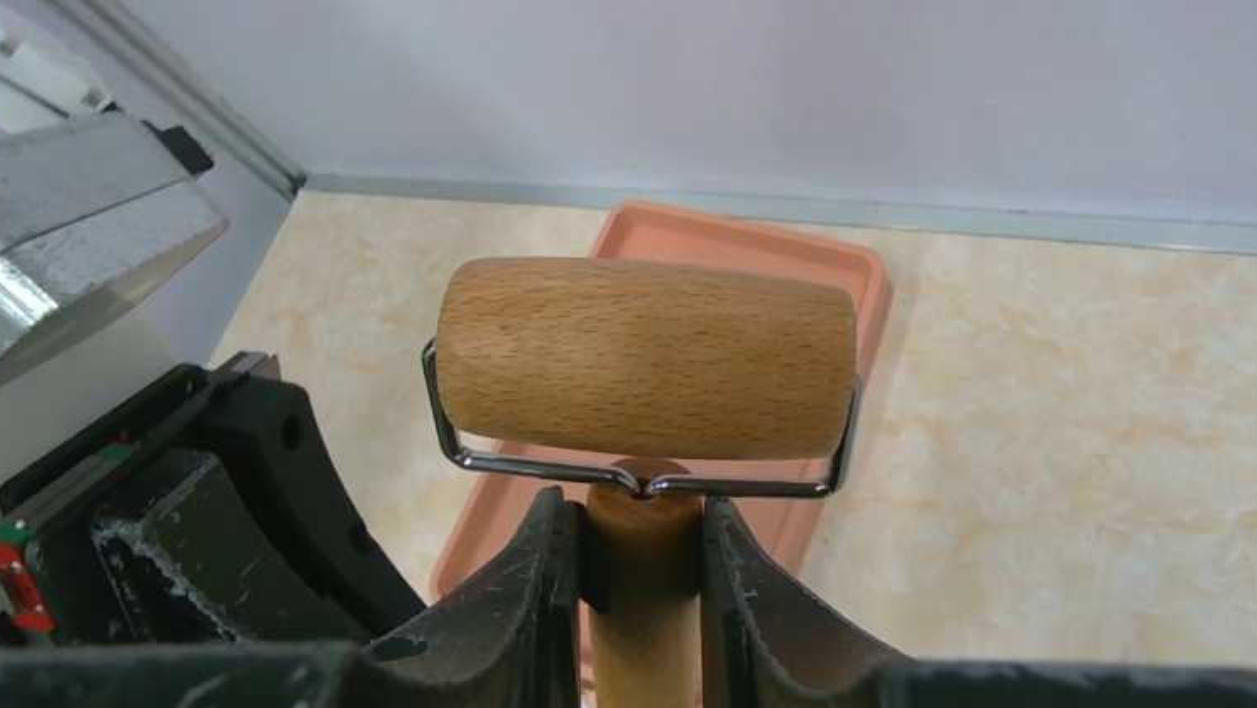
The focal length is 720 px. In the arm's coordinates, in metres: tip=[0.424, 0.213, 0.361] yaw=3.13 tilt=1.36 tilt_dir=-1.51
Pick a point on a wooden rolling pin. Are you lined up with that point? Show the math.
Wooden rolling pin: at (651, 359)
Spot straight below the gripper: (645, 505)
Gap right in the image ≈ 0.016 m
Gap up in the image ≈ 0.006 m
Image right, in the arm's axes = (cos(yaw), sin(yaw)) = (cos(3.13), sin(3.13)) = (-1.000, 0.012)
Image up, in the arm's axes = (-sin(yaw), cos(yaw)) = (-0.012, -1.000)
Move = gap right × image right + gap up × image up = 0.016 × (-1.000, 0.012) + 0.006 × (-0.012, -1.000) = (-0.016, -0.006) m
New position = tip + move = (0.424, 0.213) + (-0.016, -0.006) = (0.408, 0.207) m
Length of the move = √((-0.016)² + (-0.006)²) = 0.017 m
Lined up (within 0.02 m)? 0.017 < 0.02, so yes
